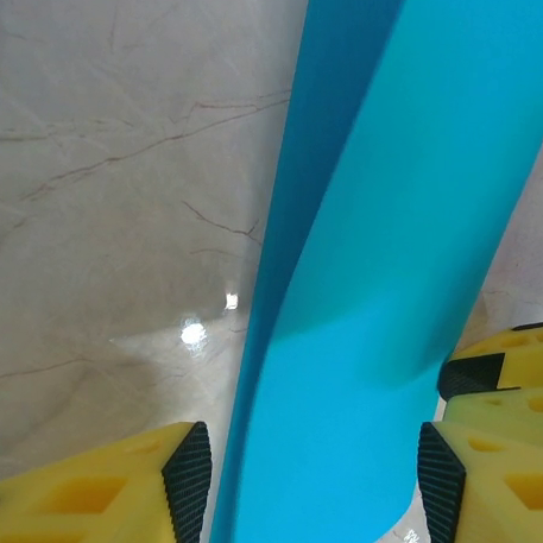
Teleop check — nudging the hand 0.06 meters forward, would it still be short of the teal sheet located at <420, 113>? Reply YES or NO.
NO.
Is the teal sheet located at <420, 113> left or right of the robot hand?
Right.
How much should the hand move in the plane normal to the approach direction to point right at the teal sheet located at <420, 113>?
Right: 0.025 meters, then up: 0.057 meters.
